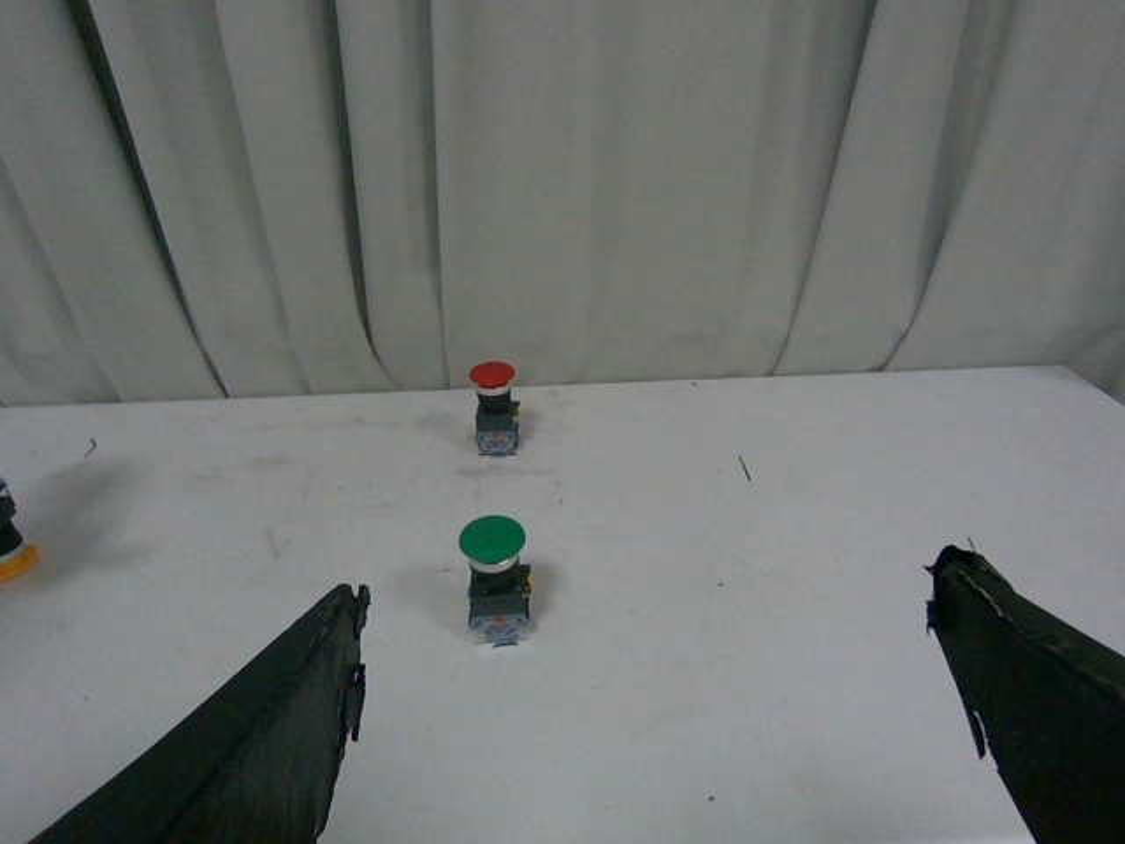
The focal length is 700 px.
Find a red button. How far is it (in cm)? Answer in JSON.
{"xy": [489, 377], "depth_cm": 57.7}
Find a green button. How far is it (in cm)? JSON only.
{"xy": [489, 540], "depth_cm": 39.4}
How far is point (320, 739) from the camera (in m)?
0.086
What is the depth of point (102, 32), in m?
0.506
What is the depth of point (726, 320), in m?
0.670
